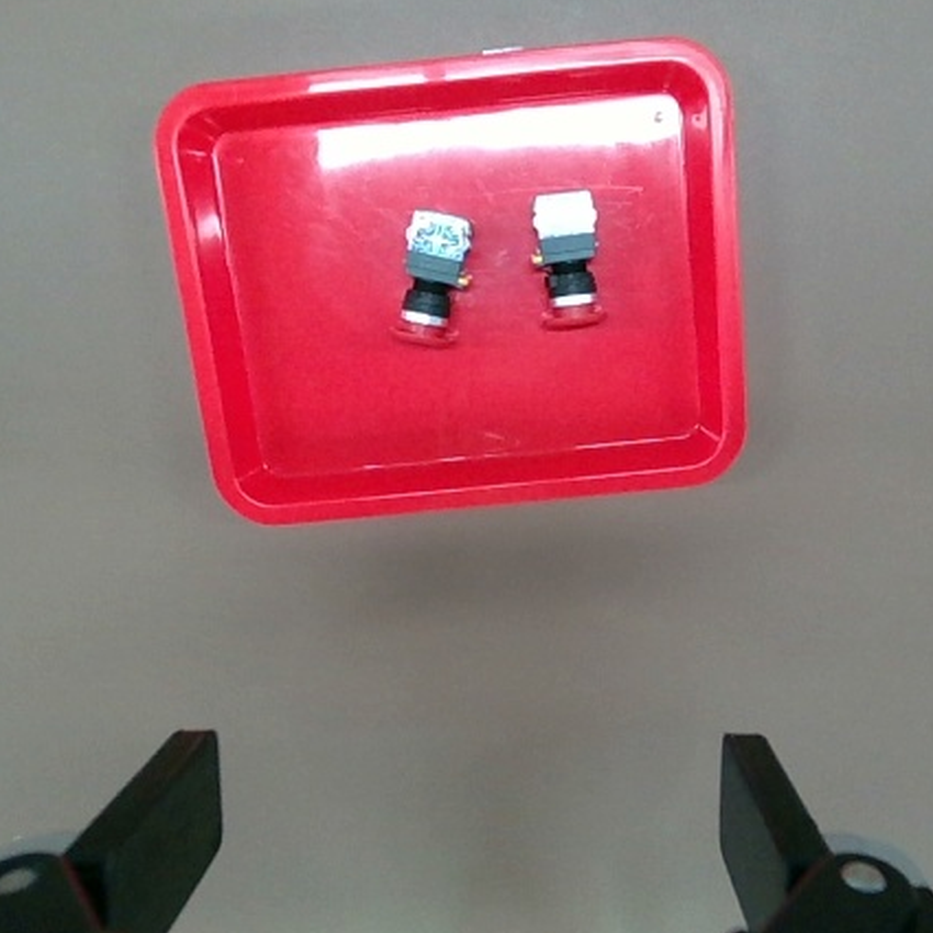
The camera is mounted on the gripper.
- how wide is the red tray @ x=293, y=174, more than 45 centimeters?
= No.
